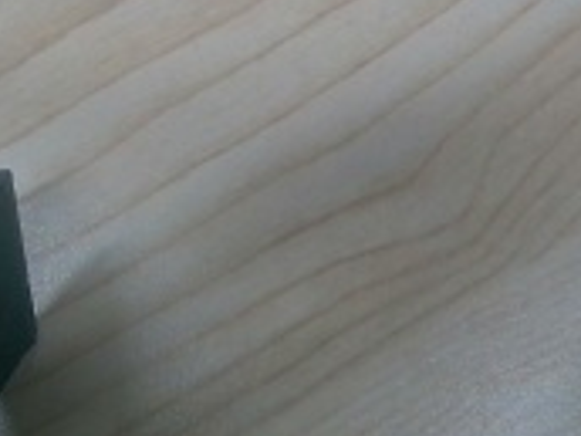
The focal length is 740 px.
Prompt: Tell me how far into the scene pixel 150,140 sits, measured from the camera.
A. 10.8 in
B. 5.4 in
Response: B.

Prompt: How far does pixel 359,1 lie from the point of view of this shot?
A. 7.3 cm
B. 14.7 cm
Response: B.

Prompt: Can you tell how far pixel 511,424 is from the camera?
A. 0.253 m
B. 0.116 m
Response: B.

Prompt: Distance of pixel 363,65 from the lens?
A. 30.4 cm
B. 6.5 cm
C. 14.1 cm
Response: C.

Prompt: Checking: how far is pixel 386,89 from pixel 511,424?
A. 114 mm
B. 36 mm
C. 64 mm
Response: C.

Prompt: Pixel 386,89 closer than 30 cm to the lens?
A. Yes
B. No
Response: A.

